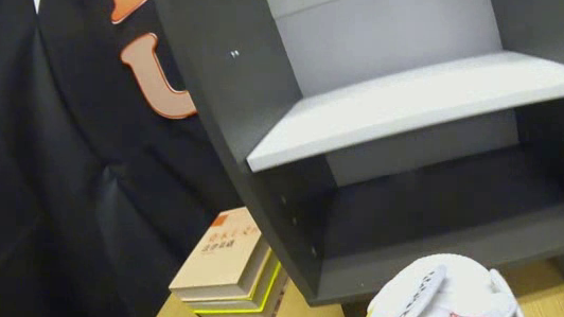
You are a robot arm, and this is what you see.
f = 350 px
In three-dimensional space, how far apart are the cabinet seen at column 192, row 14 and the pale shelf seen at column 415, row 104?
Approximately 231 millimeters.
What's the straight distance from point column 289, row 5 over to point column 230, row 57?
Approximately 222 millimeters.
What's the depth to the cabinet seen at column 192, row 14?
Approximately 297 millimeters.
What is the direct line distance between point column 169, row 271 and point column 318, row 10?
Approximately 872 millimeters.
